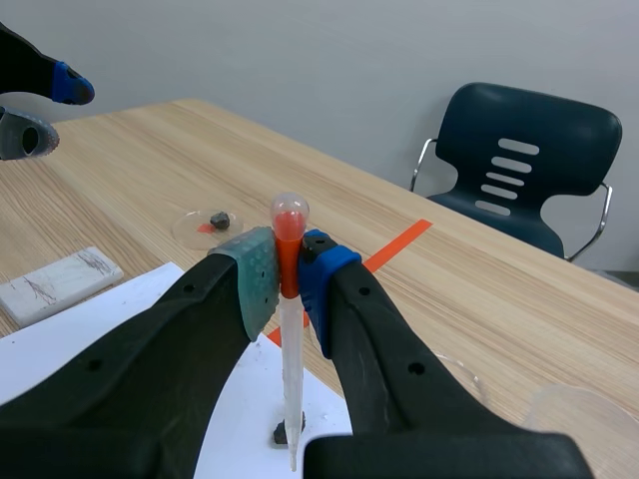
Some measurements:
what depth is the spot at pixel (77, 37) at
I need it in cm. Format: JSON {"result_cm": 101.5}
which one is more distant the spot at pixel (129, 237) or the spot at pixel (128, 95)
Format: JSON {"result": "spot at pixel (128, 95)"}
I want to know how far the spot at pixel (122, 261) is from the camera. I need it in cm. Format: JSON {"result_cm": 45.2}
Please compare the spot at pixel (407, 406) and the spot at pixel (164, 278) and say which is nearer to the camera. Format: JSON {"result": "spot at pixel (407, 406)"}
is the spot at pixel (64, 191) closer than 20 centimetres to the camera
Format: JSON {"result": false}
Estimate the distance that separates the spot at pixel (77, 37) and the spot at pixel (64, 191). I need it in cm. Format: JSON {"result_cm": 70.6}
